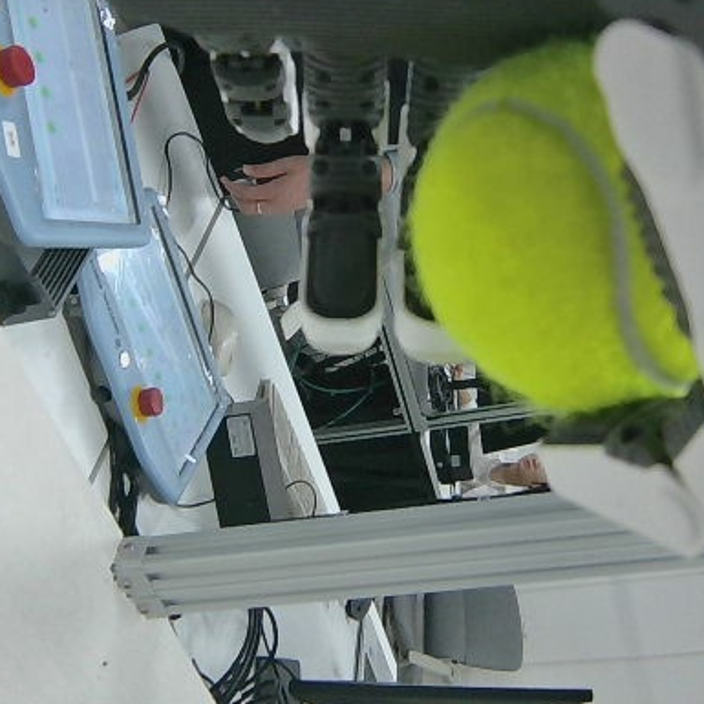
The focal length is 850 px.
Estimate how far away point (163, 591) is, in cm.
64.9
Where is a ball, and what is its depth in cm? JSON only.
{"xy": [536, 247], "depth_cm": 10.9}
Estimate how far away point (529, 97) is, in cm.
10.4
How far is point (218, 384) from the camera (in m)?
1.052
